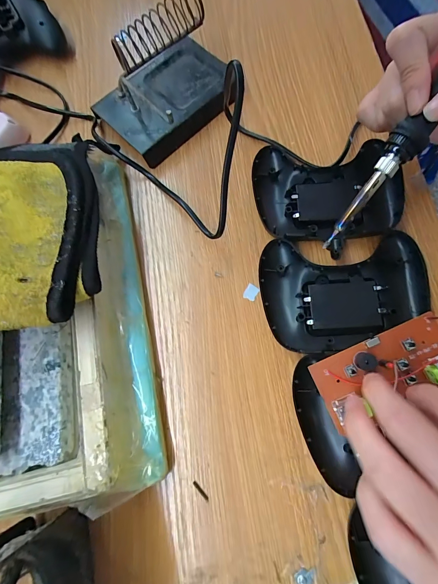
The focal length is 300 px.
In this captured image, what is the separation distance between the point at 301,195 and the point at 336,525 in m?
0.243

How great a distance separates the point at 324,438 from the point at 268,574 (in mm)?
91

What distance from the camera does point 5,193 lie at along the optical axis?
0.761 ft

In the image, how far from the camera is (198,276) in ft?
0.852

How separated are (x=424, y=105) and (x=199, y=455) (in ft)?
0.879

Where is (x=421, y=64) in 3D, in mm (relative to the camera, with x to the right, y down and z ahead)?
(112, -126, 152)

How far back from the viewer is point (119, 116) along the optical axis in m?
0.286

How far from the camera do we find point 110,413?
207mm

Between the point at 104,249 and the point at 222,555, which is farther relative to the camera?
the point at 104,249

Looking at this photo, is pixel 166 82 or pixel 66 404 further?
pixel 166 82

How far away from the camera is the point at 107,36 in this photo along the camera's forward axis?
38.1cm

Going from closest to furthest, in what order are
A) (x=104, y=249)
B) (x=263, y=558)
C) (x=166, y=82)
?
(x=263, y=558) → (x=104, y=249) → (x=166, y=82)

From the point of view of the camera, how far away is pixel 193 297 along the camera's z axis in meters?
0.256

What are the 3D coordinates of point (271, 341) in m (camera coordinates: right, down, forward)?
(0.042, 0.038, 0.238)

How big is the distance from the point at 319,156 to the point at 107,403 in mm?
267

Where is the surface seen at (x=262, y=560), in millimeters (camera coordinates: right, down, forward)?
(30, 175, 206)

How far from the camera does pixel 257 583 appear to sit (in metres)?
0.202

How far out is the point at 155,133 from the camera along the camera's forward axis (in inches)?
11.00

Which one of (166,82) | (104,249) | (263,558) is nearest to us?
(263,558)

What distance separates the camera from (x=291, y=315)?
236 mm

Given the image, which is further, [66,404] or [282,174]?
[282,174]

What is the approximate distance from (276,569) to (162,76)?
16.49 inches

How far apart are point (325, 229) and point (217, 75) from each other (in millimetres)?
193
